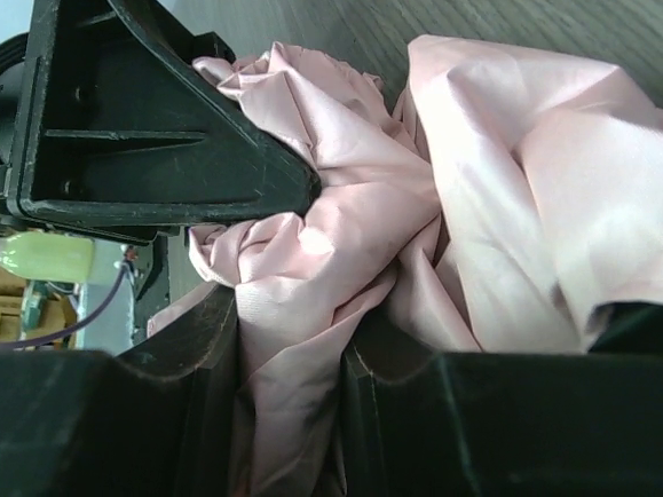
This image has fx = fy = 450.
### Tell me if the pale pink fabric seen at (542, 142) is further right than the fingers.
yes

